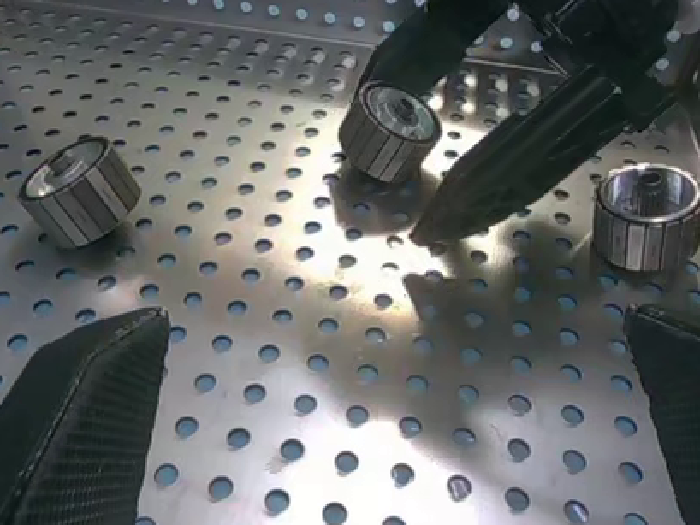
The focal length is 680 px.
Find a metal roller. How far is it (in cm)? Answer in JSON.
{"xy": [81, 190], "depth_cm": 21.4}
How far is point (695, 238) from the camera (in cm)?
22.6
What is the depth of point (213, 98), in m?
0.31
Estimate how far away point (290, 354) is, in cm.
20.6
